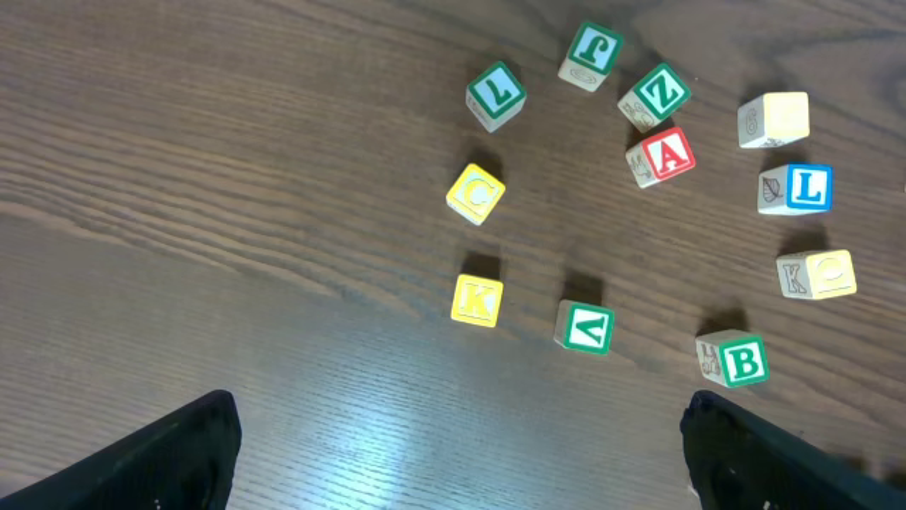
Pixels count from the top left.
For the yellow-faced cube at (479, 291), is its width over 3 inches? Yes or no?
No.
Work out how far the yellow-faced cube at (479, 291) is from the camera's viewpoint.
About 12 inches.
